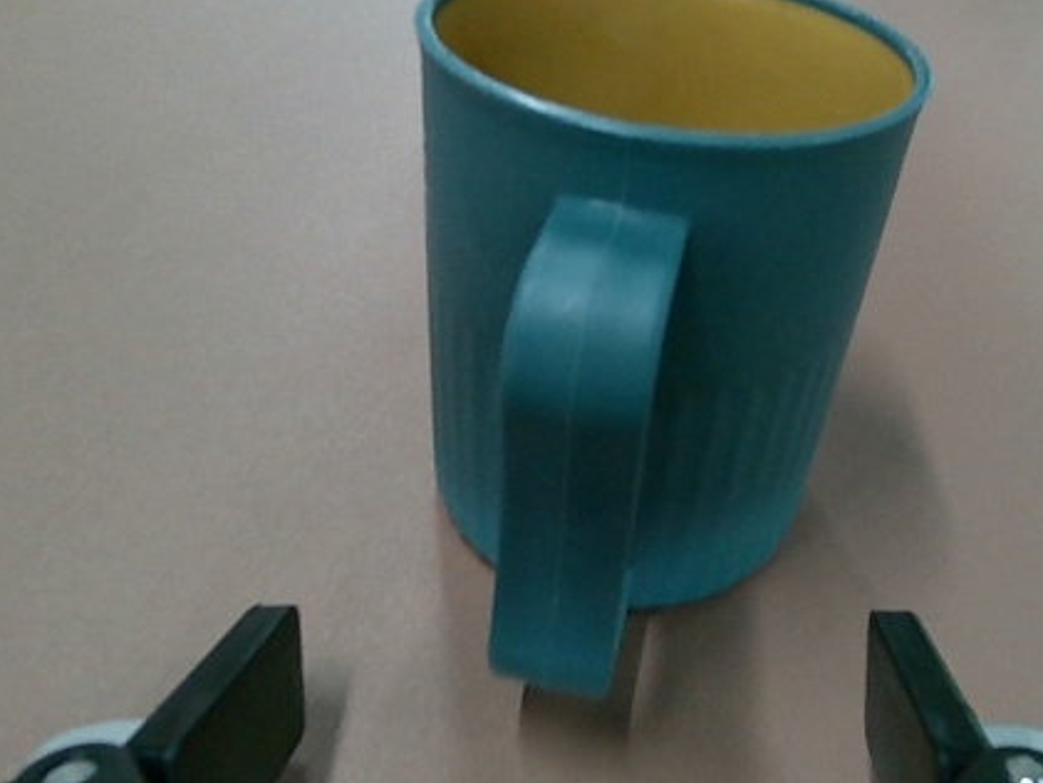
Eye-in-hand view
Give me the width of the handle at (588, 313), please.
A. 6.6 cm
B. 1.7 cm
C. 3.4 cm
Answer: B. 1.7 cm
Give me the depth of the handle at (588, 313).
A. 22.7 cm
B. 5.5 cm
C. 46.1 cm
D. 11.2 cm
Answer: D. 11.2 cm
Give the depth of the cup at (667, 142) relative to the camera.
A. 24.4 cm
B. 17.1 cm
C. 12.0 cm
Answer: C. 12.0 cm
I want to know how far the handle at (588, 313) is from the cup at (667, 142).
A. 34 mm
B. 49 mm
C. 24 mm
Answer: C. 24 mm
